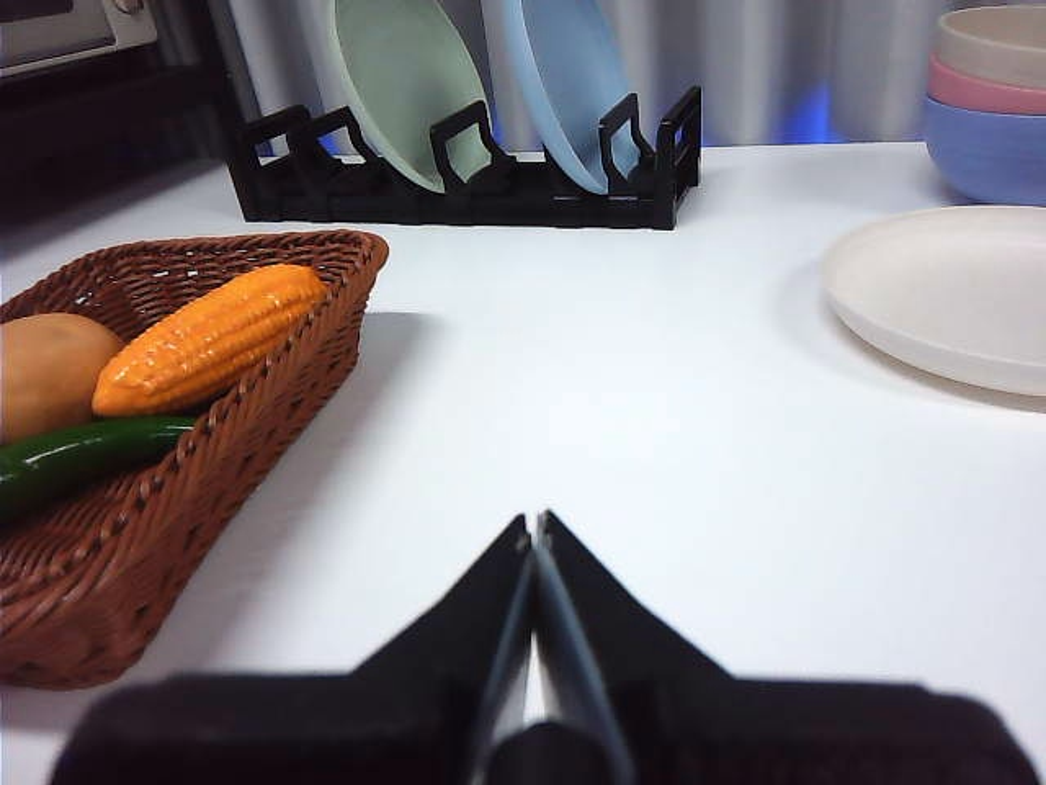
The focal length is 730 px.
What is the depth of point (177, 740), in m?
0.052
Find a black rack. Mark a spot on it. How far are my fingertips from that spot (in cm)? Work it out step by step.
Where the fingertips would meet: pixel (542, 567), depth ~ 12.3 cm
Black rack: pixel (303, 187), depth ~ 64.8 cm
Ahead = object depth - fingertip depth = 64.8 - 12.3 = 52.5 cm
Right of the fingertips ~ -20.5 cm
Down from the fingertips ~ -20.8 cm
Total distance = sqrt(ahead**2 + right**2 + down**2) = sqrt(52.5**2 + (-20.5)**2 + (-20.8)**2) = 60.1 cm
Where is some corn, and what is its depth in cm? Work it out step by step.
Pixel: (201, 347)
Edges: (95, 413), (318, 279)
Size in the image = sqrt((318 - 95)**2 + (413 - 279)**2) = 260 px
Real size ~ 12.2 cm
Distance from the camera = focal length * real size / size in the image = 730 * 12.2 / 260 = 34.3 cm
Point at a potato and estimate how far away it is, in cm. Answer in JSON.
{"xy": [56, 352], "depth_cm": 31.5}
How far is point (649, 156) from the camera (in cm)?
60.7
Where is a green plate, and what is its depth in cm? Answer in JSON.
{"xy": [412, 74], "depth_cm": 62.1}
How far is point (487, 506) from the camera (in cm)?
29.9
